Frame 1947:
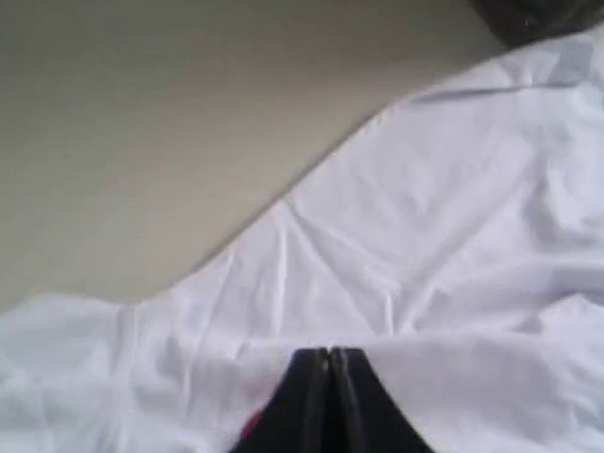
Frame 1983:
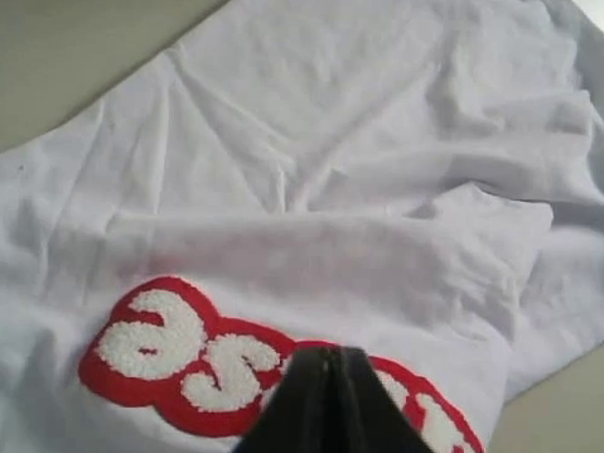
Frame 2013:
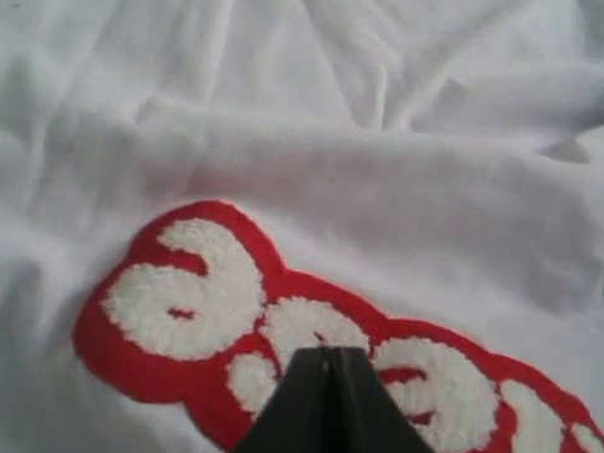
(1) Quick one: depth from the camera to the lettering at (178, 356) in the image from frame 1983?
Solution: 276 mm.
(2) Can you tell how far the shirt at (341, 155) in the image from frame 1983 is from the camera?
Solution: 359 mm.
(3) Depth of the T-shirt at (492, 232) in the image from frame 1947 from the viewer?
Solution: 403 mm.
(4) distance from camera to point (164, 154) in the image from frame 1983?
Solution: 318 mm.
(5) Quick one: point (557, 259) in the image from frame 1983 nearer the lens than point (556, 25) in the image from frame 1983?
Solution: Yes.
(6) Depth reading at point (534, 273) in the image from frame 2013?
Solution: 244 mm.
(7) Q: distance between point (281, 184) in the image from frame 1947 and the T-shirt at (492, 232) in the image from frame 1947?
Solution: 142 mm.
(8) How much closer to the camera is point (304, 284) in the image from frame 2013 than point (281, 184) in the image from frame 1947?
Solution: 177 mm.
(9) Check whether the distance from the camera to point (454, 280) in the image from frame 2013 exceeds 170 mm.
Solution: Yes.
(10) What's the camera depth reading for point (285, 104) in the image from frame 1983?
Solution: 354 mm.
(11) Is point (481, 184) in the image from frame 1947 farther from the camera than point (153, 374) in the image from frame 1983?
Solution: Yes.
